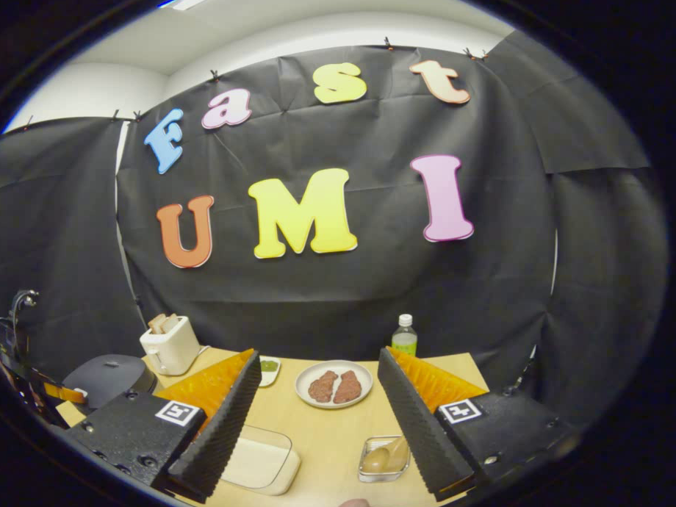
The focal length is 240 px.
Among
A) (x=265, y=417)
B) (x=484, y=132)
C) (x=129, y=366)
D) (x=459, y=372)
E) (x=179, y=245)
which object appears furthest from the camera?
(x=179, y=245)

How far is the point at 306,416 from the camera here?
0.41m

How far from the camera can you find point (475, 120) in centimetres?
62.7

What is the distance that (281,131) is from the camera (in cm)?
74.5

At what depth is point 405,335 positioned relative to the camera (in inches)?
19.98

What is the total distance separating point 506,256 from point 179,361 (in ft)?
3.77

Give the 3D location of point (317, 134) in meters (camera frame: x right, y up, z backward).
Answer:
(-0.060, 0.476, -0.734)

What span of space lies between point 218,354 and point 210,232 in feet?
1.70

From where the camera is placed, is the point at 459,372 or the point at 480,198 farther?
the point at 480,198

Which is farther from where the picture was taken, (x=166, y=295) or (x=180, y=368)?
(x=166, y=295)

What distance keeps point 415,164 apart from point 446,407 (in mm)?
760

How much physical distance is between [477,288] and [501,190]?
391 millimetres

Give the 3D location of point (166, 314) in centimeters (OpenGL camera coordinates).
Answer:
(-77.7, -31.6, -83.3)

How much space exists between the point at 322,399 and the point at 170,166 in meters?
1.12

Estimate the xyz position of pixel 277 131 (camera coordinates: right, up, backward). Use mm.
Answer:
(-211, 515, -746)

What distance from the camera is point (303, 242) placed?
77.4cm

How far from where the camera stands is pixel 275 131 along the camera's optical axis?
0.75 meters

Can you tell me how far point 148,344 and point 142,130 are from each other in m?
1.14

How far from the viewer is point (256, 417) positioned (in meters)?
0.40

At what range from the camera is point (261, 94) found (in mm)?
729

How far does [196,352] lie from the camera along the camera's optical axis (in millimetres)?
670

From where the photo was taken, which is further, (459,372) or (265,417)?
(459,372)

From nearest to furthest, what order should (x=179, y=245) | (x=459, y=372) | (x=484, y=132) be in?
(x=459, y=372) < (x=484, y=132) < (x=179, y=245)
